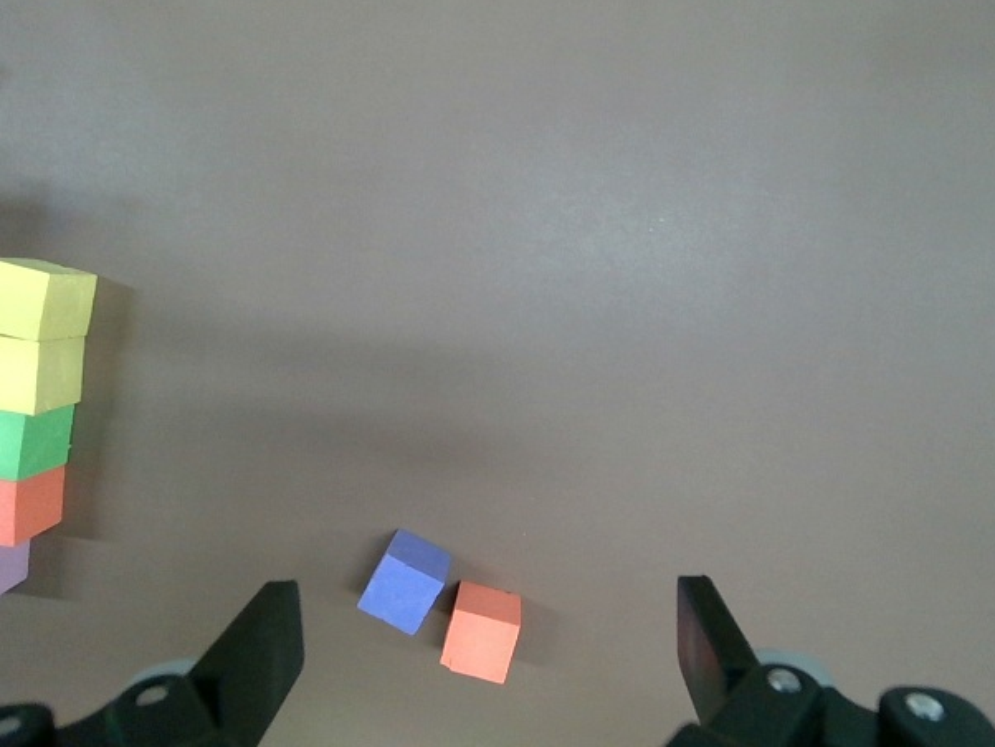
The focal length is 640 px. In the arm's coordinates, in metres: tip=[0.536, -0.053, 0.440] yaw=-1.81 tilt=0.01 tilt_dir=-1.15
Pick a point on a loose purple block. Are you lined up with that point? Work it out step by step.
Loose purple block: pixel (405, 582)
Spot straight below the gripper: (511, 365)
Offset right in the picture ~ -0.098 m
Offset up in the picture ~ -0.185 m
Picture right, in the arm's axes = (cos(yaw), sin(yaw)) = (cos(-1.81), sin(-1.81)) = (-0.237, -0.972)
Picture up, in the arm's axes = (-sin(yaw), cos(yaw)) = (0.972, -0.237)
Move = offset right * picture right + offset up * picture up = -0.098 * (-0.237, -0.972) + (-0.185) * (0.972, -0.237) = (-0.157, 0.139) m
New position = tip + move = (0.536, -0.053) + (-0.157, 0.139) = (0.379, 0.086) m
Length of the move = sqrt((-0.157)**2 + 0.139**2) = 0.210 m
Lined up (within 0.02 m)? 0.210 >= 0.02, so no
